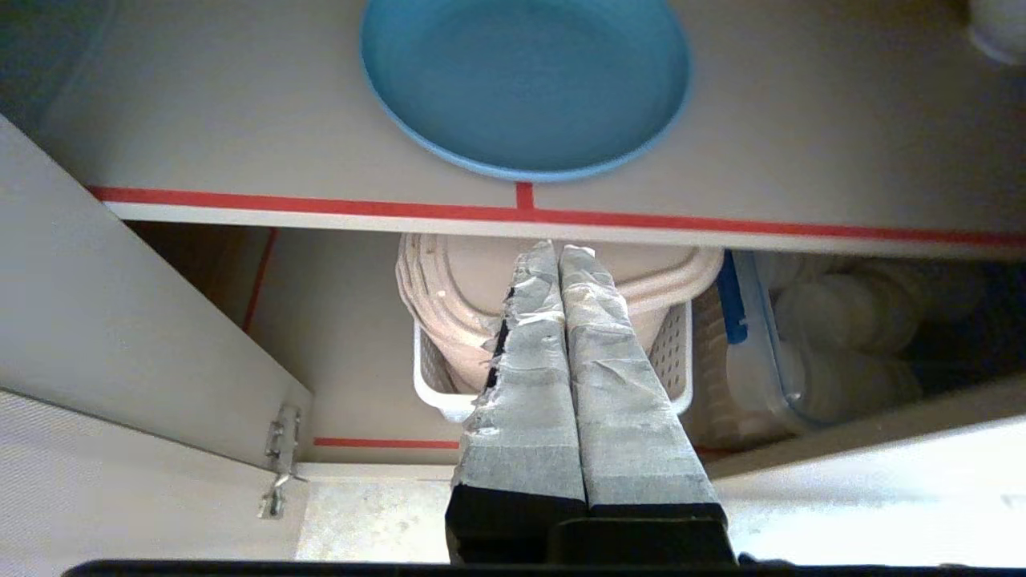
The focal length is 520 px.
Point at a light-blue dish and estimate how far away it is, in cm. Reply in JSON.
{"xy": [532, 86], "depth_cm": 32.5}
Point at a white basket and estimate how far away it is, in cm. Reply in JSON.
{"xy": [671, 349], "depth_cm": 51.5}
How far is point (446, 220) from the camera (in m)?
0.287
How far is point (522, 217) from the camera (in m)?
0.293
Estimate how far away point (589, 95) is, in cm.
32.5
